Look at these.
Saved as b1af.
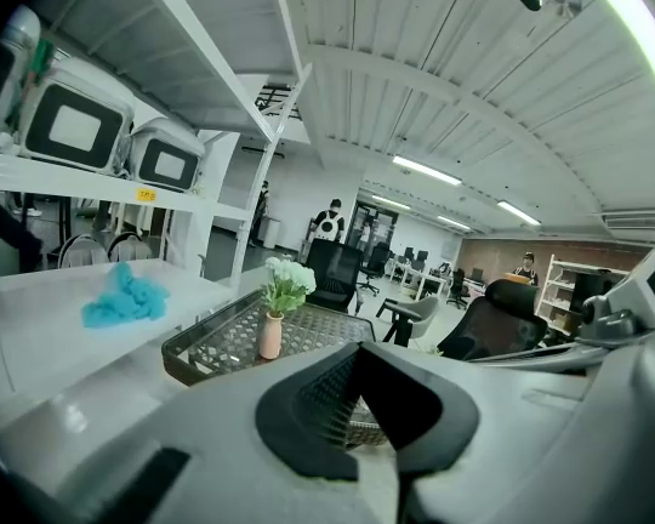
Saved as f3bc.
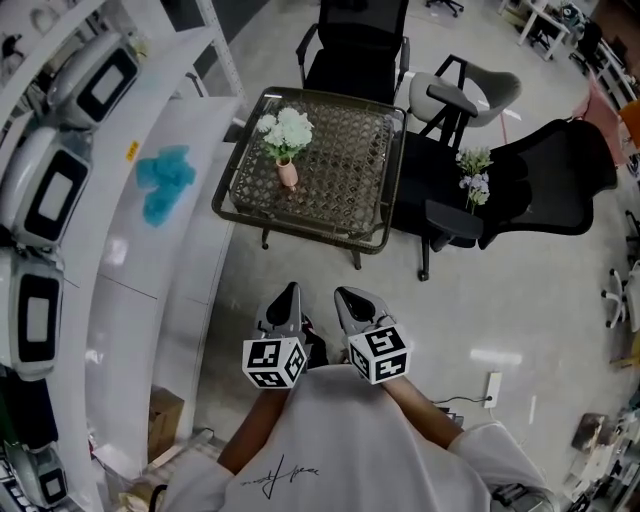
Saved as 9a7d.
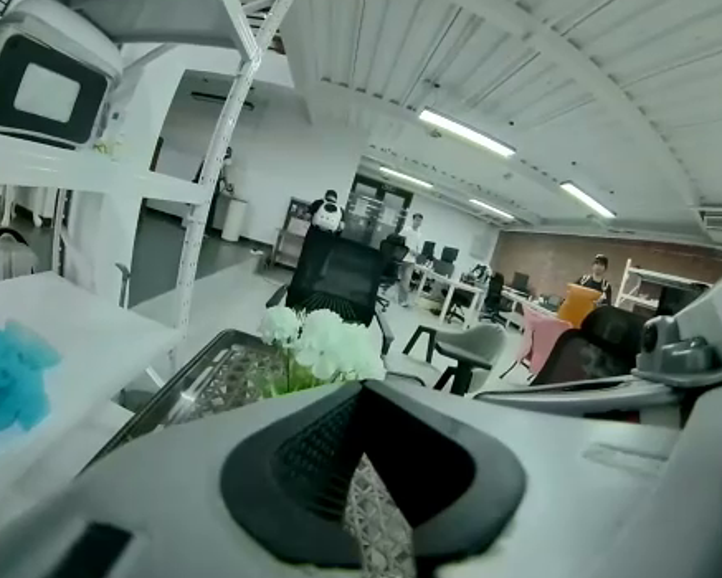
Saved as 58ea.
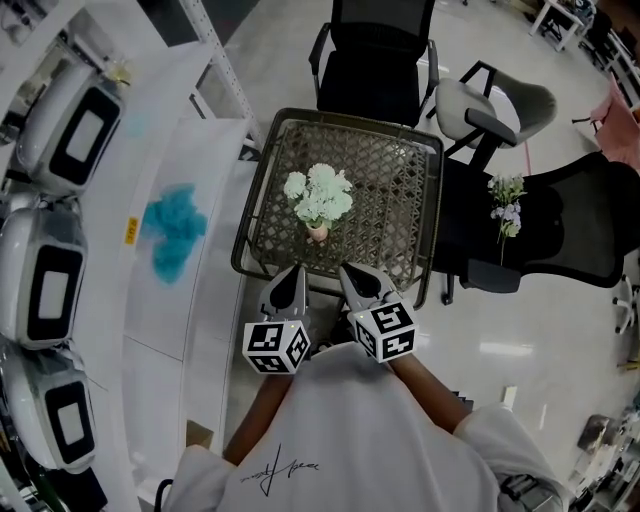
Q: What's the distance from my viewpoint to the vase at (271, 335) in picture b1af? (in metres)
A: About 0.48 m from the camera.
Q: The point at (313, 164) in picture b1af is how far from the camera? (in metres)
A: Close to 4.25 m.
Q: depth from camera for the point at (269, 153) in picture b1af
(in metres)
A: 0.87 m.
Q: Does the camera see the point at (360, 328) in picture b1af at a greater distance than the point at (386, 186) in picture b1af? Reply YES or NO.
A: NO
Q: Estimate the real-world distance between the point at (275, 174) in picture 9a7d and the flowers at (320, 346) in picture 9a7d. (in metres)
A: The distance is about 4.26 m.
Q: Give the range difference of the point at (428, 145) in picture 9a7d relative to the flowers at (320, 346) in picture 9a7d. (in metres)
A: By about 3.42 m.
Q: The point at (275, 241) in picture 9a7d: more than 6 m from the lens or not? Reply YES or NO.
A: NO
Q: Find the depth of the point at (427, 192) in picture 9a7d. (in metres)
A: Roughly 4.18 m.
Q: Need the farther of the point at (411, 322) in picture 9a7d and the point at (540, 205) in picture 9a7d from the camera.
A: The point at (540, 205) in picture 9a7d is farther.
